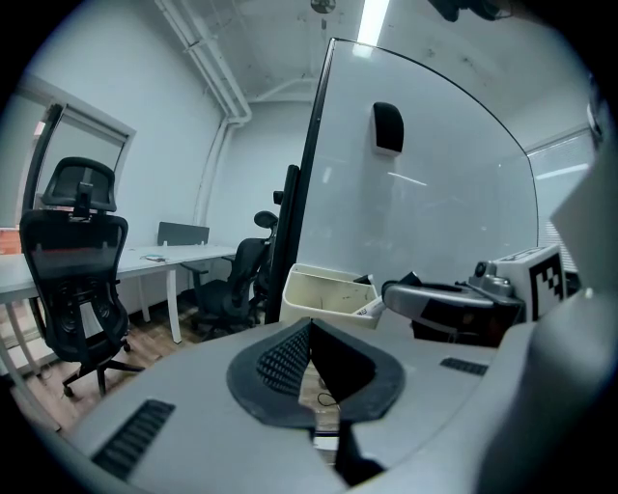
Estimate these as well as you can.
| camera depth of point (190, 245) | 1.5 m |
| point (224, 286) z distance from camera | 1.2 m |
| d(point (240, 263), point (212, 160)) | 1.9 m |
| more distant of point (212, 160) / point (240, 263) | point (212, 160) |
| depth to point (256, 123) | 1.8 m |
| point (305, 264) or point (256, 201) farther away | point (256, 201) |
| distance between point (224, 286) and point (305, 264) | 1.3 m |
